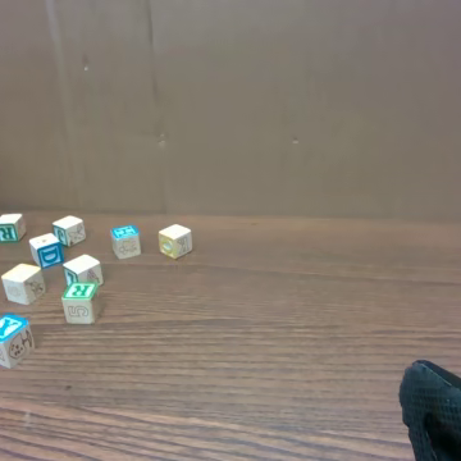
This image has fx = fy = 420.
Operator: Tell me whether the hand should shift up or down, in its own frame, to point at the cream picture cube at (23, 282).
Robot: down
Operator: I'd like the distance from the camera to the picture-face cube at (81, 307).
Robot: 404mm
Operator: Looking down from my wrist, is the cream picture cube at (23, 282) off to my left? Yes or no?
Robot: yes
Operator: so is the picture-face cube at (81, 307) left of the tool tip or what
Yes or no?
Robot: yes
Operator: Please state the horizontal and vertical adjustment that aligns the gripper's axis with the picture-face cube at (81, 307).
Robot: left 121mm and down 166mm
